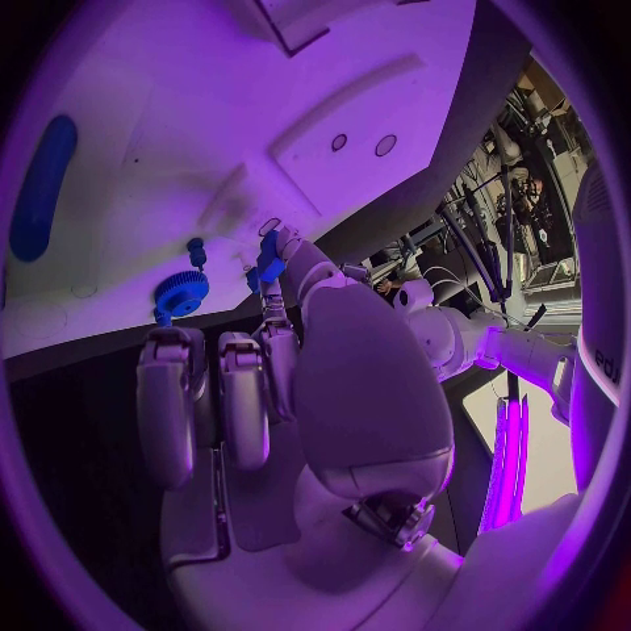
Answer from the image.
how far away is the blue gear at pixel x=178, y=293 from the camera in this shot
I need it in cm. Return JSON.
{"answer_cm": 14.8}

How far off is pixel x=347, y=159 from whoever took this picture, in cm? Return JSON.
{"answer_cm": 11.7}

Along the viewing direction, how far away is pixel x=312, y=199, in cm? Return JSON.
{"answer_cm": 14.6}

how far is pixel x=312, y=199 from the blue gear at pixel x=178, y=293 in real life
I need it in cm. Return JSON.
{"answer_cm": 15.0}

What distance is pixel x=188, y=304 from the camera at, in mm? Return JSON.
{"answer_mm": 161}

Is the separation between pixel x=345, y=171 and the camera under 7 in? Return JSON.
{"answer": true}

